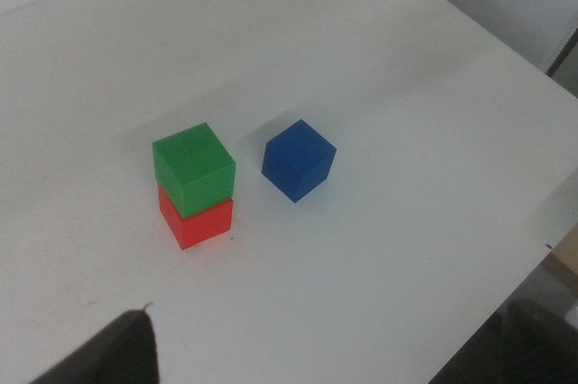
[request] Measured from the camera's view, what's the offset of the green cube located at column 194, row 163 from the blue cube located at column 300, row 152 in left/right, up/down and forward/back? Give it in centimeters. A rough figure will do.
[reply] Left by 8 cm / down by 2 cm / back by 9 cm
[request] From what you can see on screen, is the green cube located at column 194, row 163 up or down from the red cube located at column 194, row 228?
[reply] Up
[request] In the picture, would the blue cube located at column 300, row 152 be moved right or left to get to the red cube located at column 194, row 228?
[reply] Left
